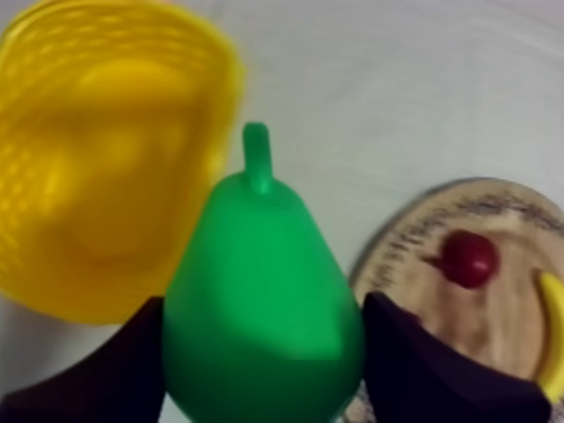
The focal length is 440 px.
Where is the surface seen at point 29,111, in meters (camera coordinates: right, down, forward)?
(-0.211, -0.085, 0.315)

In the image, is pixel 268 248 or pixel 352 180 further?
pixel 352 180

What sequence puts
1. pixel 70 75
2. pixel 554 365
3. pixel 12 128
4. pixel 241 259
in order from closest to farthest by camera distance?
pixel 241 259 → pixel 12 128 → pixel 70 75 → pixel 554 365

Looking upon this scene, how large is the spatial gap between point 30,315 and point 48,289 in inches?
4.33

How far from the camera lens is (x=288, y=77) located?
0.401 m

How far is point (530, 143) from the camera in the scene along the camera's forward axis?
1.390 ft

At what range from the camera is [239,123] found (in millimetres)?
392

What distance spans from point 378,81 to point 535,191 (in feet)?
0.666

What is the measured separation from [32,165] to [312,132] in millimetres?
256

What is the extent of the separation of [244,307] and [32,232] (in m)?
0.298

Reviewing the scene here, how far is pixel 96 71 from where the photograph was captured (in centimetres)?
36.9

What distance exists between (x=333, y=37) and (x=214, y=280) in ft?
1.182

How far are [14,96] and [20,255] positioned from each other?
12.8 cm

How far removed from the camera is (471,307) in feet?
1.311

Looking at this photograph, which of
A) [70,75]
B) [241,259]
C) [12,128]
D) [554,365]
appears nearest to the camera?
[241,259]

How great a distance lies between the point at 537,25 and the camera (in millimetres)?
438

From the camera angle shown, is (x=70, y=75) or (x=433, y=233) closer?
(x=70, y=75)

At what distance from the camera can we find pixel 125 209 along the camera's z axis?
1.207ft

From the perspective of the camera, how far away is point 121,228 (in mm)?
366

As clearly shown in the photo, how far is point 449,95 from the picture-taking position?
0.417 m

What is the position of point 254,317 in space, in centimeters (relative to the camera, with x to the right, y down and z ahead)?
(-0.7, 2.6, 10.6)

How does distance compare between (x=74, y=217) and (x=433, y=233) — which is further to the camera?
(x=433, y=233)

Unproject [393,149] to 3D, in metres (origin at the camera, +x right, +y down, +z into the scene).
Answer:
(0.107, -0.060, 0.406)
